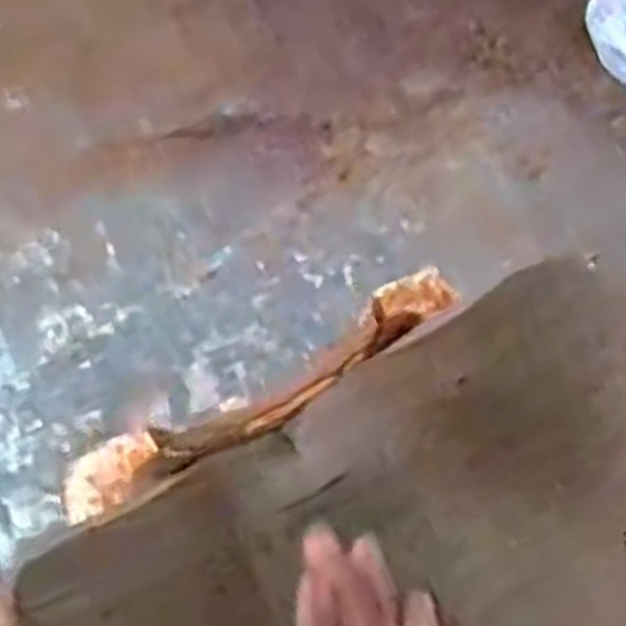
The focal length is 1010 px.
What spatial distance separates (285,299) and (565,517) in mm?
250

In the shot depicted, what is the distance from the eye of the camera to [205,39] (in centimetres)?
73.3

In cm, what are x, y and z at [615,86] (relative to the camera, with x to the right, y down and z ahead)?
(22.0, -16.4, 70.9)

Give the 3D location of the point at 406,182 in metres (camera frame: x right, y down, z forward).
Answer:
(0.064, -0.090, 0.682)

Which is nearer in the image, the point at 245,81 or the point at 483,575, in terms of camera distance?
the point at 483,575

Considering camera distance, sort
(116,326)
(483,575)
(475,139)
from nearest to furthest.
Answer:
(483,575) < (116,326) < (475,139)

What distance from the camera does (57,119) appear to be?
708 millimetres

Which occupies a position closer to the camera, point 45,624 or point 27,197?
point 45,624

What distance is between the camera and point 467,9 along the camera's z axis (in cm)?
75.8

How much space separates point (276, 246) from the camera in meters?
0.653

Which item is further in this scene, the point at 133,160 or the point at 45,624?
the point at 133,160

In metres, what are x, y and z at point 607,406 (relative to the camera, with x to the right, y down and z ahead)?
(0.126, 0.040, 0.428)

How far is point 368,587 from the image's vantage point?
42.0 cm

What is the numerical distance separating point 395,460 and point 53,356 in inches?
9.75

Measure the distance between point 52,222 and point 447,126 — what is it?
27.6 cm

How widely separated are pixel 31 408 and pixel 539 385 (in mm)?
311

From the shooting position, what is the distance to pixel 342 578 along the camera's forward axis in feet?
1.332

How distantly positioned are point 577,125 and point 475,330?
0.307m

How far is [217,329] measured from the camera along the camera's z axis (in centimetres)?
62.8

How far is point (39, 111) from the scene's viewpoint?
2.332ft

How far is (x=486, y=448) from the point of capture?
0.460 metres

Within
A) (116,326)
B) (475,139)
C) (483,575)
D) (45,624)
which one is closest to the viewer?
(45,624)

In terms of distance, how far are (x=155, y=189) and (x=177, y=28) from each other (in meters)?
0.140
